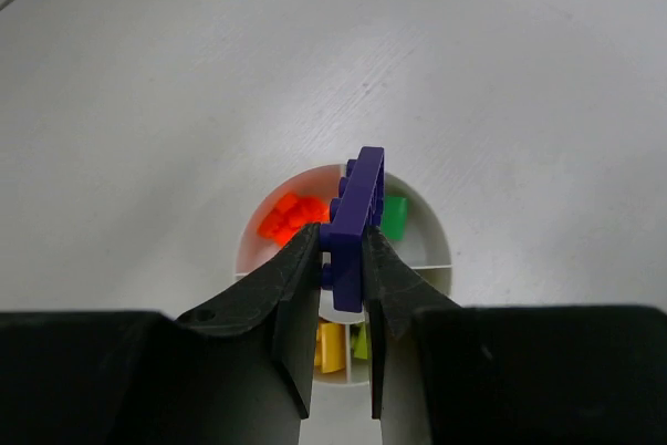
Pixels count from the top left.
By how much, and which way, is the purple brick at (356,235) off to the side of the gripper?
right 0.6 cm
